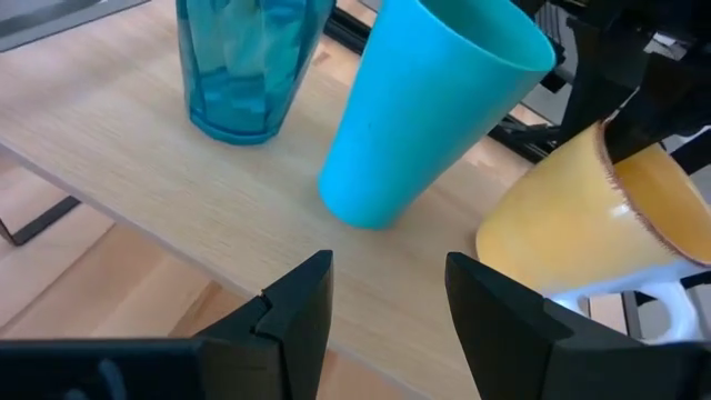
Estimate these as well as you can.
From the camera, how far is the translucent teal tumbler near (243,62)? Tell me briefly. That's 18.4 cm.
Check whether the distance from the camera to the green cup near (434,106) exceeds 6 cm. Yes
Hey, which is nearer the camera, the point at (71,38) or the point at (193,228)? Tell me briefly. The point at (193,228), it seems.
